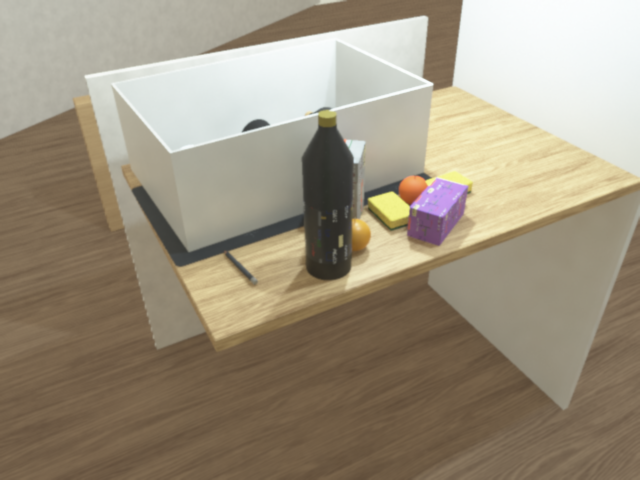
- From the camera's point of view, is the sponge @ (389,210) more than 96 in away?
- No.
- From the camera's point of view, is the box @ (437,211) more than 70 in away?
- No.
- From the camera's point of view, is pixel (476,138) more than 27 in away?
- Yes.
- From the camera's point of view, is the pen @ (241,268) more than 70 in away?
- No.
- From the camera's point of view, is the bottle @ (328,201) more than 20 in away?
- Yes.
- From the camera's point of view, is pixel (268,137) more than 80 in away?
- No.
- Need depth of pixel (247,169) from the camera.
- 43.9 in.
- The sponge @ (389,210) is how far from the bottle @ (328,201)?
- 10.8 in.
